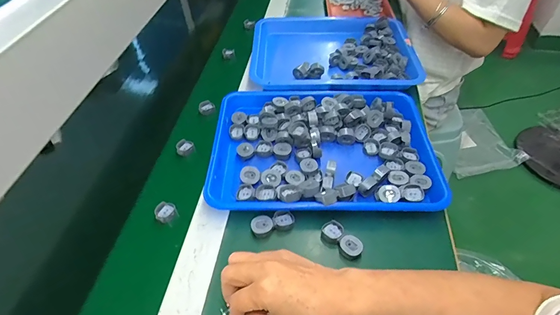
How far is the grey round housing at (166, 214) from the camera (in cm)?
47.9
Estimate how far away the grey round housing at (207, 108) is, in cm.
62.6
